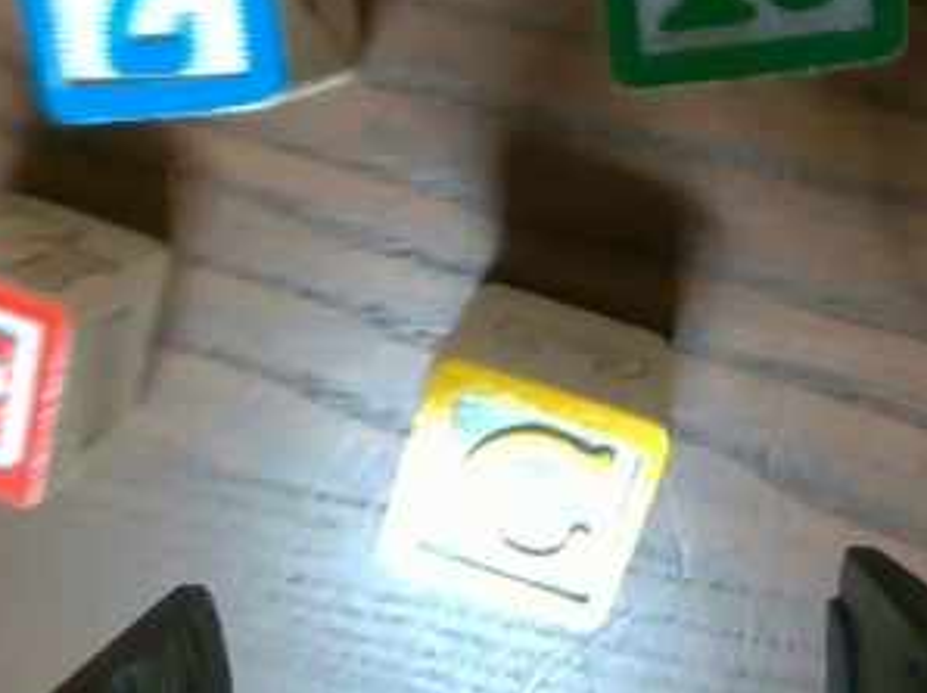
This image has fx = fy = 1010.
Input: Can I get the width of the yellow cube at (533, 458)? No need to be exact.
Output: approximately 3 centimetres
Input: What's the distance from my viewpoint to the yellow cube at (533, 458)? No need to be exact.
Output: approximately 12 centimetres
